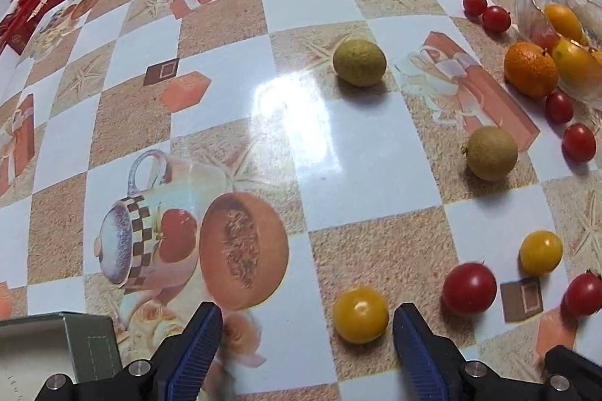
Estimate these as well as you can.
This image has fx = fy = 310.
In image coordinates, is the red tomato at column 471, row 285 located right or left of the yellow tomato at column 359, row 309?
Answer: right
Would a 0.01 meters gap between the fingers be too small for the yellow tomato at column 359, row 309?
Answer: yes
